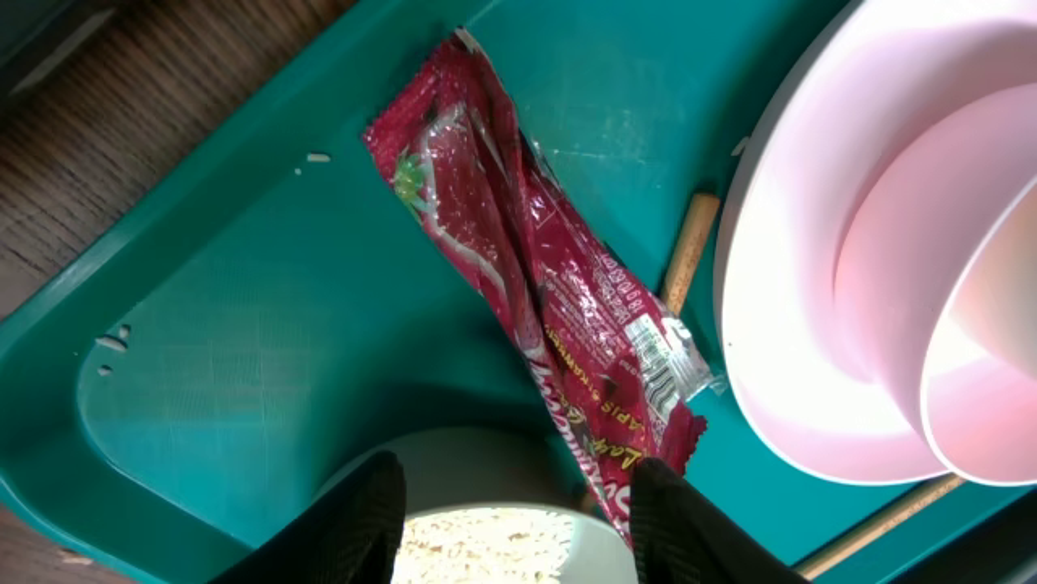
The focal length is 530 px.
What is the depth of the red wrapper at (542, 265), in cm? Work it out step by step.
Real size ≈ 13.0 cm
Edges: (417, 77), (679, 471)
Apparent size = √((679 − 417)² + (471 − 77)²) = 473 px
Distance from the camera = focal length × real size ÷ apparent size = 530 × 13.0 ÷ 473 = 14.6 cm
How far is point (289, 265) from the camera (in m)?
0.14
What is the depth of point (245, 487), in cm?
16.3
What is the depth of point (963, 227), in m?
0.12
